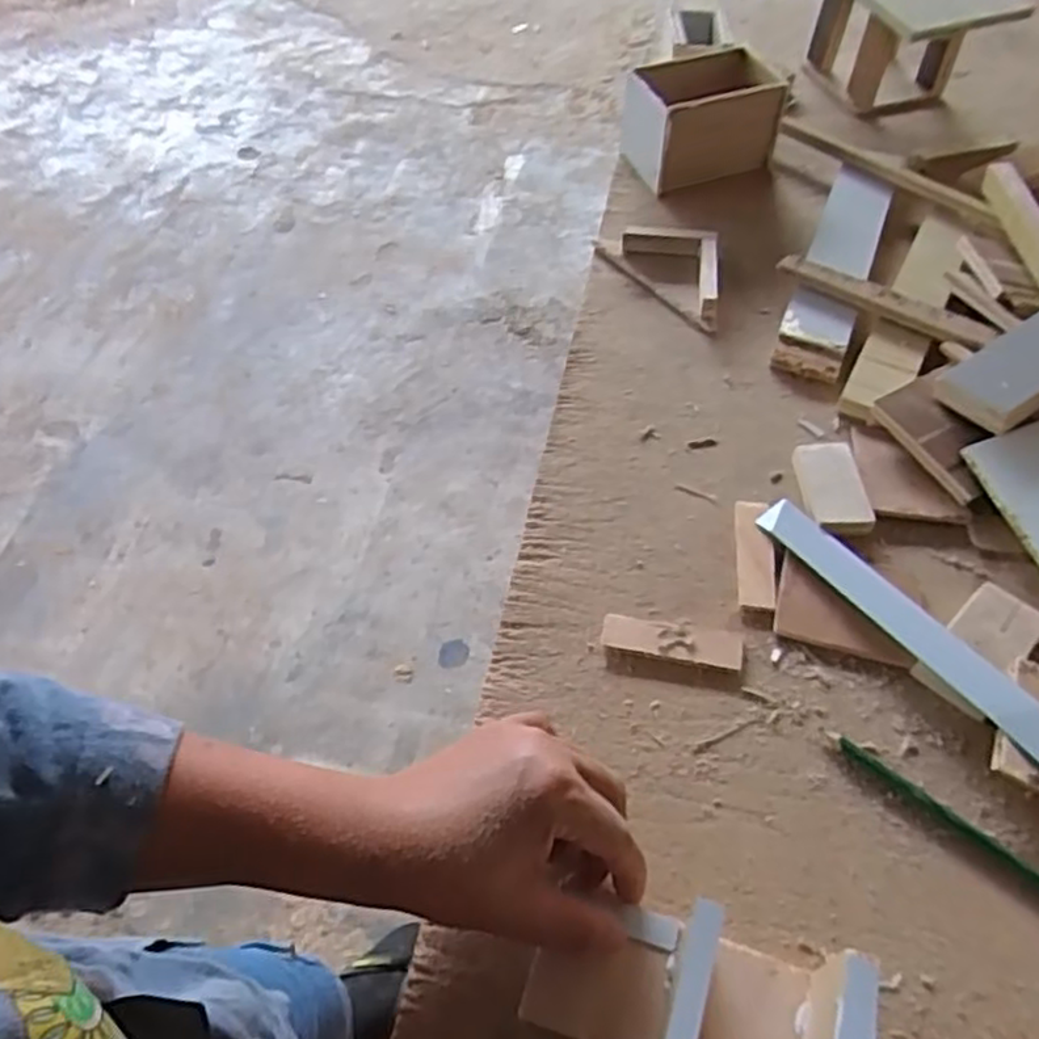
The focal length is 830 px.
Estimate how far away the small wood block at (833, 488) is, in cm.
50.6
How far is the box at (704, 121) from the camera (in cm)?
71.8
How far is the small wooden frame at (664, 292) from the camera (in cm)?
63.6
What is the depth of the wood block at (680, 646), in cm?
44.8
